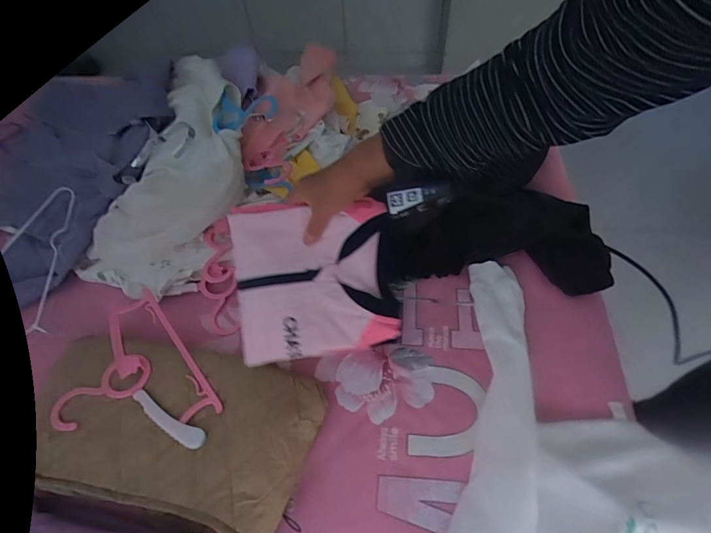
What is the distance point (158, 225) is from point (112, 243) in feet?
0.283

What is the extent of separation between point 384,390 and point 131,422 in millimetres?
290

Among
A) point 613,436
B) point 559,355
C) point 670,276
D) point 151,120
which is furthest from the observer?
point 670,276

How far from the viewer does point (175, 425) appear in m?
0.446

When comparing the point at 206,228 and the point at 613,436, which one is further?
the point at 206,228

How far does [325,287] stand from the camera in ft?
1.581

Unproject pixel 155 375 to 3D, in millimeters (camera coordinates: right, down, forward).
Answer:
(-241, 131, 492)

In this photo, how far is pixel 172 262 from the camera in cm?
60.8

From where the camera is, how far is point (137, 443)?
1.460 feet

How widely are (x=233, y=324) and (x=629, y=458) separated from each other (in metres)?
0.493

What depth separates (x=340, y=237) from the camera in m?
0.487

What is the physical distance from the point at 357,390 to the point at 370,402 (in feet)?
0.070

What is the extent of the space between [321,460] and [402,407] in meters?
0.110

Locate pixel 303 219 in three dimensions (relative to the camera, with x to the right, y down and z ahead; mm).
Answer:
(-60, -54, 469)

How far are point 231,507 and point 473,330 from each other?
34.5cm

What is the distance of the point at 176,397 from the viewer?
47.1cm

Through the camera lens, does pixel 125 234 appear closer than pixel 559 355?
No

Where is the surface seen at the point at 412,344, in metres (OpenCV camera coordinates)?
(0.075, 0.102, 0.535)

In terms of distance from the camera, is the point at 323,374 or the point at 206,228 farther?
the point at 206,228

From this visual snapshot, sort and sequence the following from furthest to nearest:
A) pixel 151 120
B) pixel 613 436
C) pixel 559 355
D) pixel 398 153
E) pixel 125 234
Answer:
1. pixel 151 120
2. pixel 125 234
3. pixel 559 355
4. pixel 613 436
5. pixel 398 153

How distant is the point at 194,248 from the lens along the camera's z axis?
0.612 metres

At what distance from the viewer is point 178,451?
43.4 centimetres

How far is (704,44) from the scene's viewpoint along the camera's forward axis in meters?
0.223
